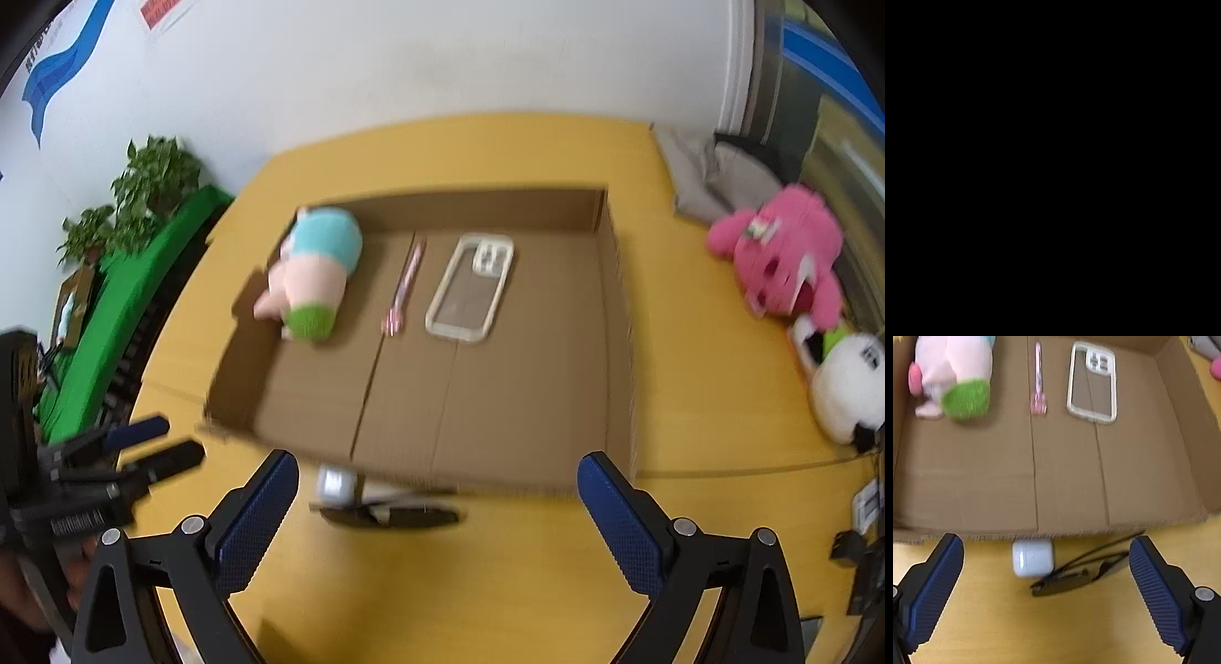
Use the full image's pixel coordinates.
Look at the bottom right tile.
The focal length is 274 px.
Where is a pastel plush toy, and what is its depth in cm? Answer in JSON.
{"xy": [955, 365], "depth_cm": 26.9}
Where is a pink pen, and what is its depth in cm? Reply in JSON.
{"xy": [1038, 378], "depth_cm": 39.0}
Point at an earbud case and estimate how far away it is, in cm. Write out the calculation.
Pixel: (1033, 557)
Opposite edges: (1012, 559), (1054, 557)
Apparent size = sqrt((1054 - 1012)^2 + (559 - 557)^2) = 42 px
Actual size ≈ 4.6 cm
Depth = focal length * actual size / apparent size = 274 * 4.6 / 42 = 30.0 cm
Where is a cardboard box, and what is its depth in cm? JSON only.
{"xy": [1189, 388], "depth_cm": 39.5}
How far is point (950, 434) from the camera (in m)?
0.329
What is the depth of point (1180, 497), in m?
0.367
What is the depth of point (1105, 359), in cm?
44.1
